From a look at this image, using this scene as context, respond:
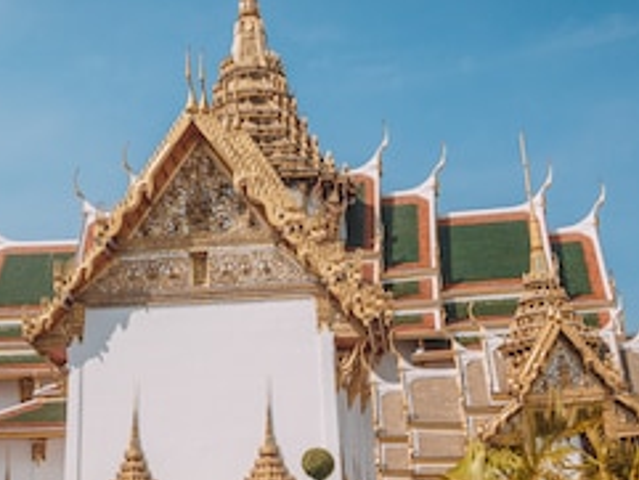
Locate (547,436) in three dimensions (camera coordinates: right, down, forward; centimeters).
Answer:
(134, 117, 694)

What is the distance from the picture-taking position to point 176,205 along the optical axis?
2264 cm

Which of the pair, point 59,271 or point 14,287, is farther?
point 14,287

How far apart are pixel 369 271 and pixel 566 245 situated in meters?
7.55

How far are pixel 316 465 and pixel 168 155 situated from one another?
23.5ft

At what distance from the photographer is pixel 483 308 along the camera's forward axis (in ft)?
116

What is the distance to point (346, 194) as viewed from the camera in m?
36.9

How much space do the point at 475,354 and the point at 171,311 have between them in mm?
8574

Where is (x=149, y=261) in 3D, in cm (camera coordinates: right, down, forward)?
(-343, 43, 2254)

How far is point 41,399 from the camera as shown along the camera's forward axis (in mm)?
30219

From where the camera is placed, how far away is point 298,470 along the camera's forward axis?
20.8m

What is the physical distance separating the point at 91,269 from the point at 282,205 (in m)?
4.10

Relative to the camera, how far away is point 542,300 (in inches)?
1061

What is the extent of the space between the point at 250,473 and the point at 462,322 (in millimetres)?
15379

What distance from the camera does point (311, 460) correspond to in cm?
1915

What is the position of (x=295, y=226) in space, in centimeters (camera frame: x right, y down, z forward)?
(-49, -26, 2200)

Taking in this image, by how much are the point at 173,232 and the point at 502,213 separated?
17.7 m

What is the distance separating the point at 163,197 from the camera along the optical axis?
22.6m

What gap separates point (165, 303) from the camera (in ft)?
72.9
